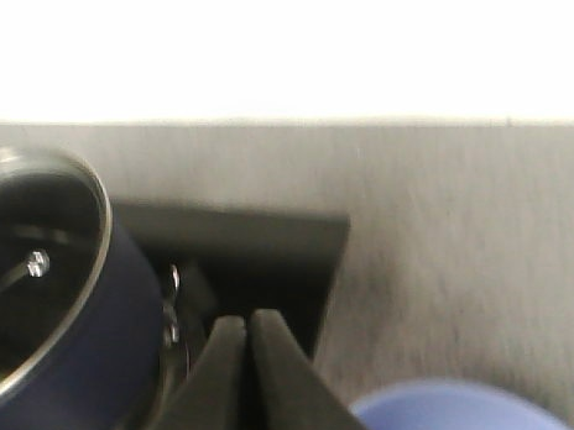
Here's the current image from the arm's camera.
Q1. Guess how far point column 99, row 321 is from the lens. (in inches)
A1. 11.8 inches.

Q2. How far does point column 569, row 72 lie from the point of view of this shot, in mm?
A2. 457 millimeters.

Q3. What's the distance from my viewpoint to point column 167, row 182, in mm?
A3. 557 millimeters.

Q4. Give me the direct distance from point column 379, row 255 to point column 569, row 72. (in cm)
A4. 19.4 centimeters.

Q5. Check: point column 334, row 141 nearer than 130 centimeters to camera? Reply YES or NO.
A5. YES.

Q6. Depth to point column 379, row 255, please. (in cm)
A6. 44.6 centimeters.

